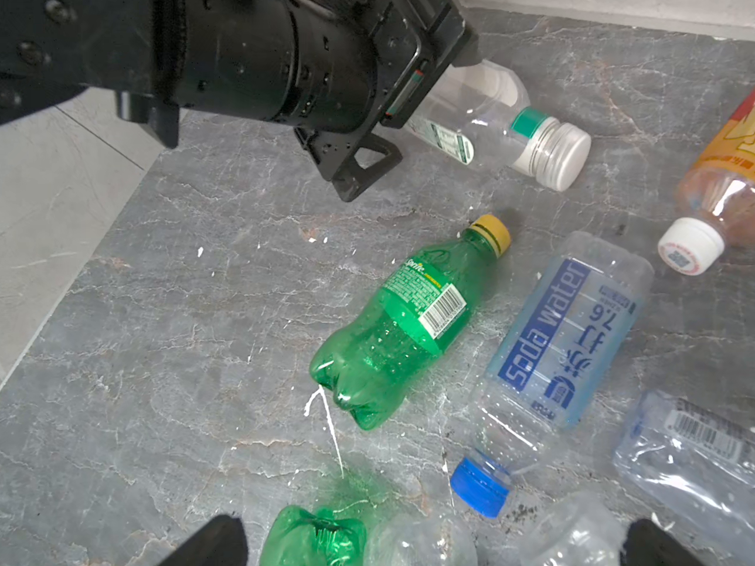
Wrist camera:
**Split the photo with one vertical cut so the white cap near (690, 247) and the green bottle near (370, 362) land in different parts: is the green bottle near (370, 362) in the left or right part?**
left

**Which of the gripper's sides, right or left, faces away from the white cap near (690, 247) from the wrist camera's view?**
left

